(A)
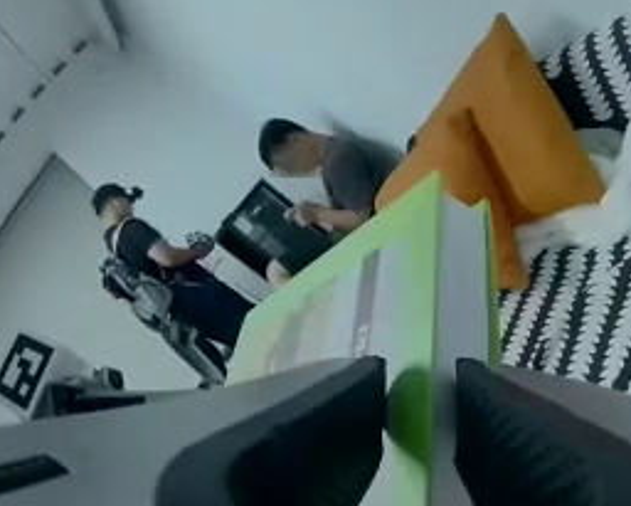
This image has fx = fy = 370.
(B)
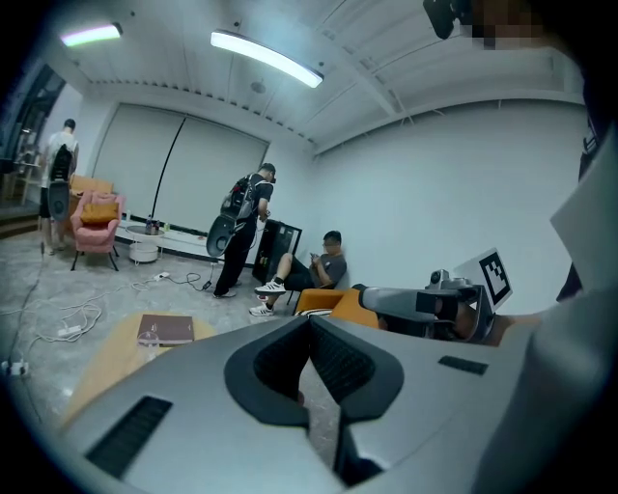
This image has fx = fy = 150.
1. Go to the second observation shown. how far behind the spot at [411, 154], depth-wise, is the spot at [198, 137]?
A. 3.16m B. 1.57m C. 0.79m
C
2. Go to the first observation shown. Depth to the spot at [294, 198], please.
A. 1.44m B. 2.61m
B
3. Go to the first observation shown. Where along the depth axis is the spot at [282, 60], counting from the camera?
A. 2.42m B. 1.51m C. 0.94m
B
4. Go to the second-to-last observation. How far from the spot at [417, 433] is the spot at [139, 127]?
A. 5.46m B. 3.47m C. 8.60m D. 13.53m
B
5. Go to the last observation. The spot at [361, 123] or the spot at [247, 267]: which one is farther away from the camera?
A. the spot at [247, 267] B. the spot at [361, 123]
A
